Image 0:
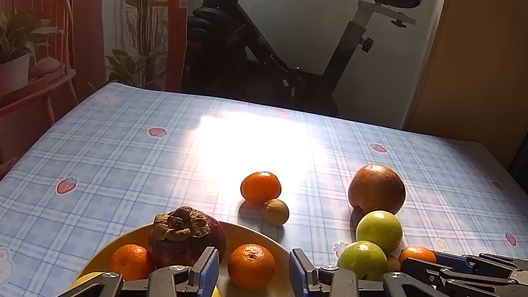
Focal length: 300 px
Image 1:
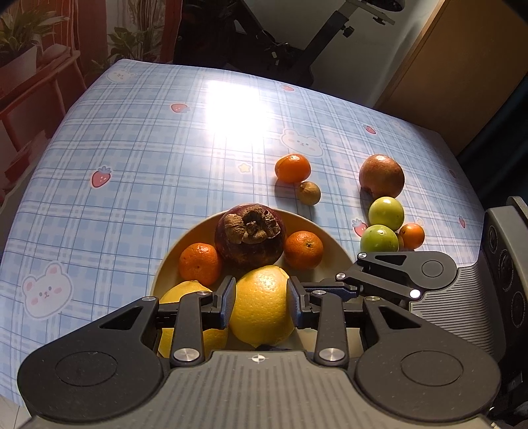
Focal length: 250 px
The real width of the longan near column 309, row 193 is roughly 0.03m.
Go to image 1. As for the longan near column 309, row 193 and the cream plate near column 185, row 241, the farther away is the longan.
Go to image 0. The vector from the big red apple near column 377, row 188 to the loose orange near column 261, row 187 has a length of 0.12m.
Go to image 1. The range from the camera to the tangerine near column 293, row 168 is 0.27m.
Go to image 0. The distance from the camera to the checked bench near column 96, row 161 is 0.35m.
